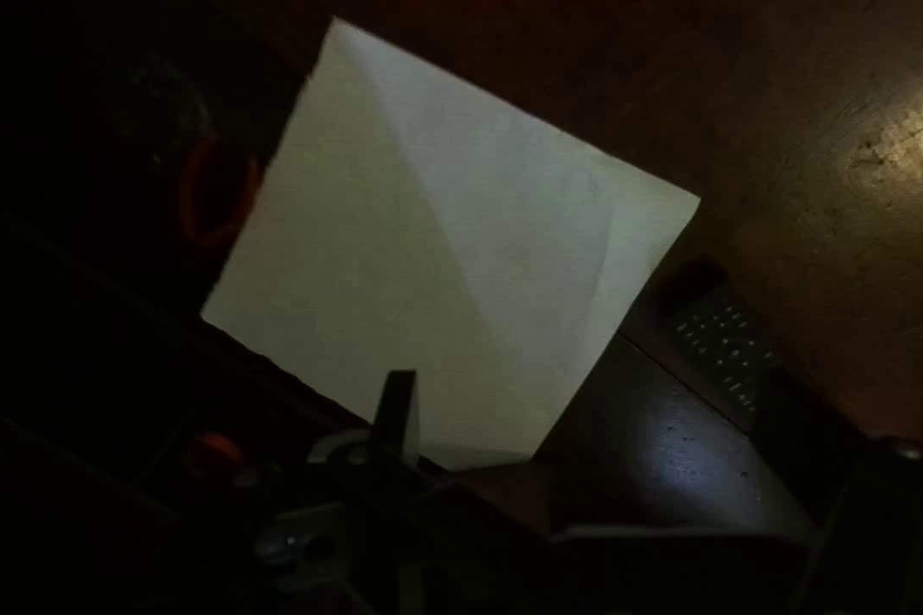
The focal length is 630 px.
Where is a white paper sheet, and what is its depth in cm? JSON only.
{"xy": [455, 242], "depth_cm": 43.5}
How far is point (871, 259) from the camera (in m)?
0.412
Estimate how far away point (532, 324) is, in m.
0.461
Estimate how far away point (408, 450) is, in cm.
13.2
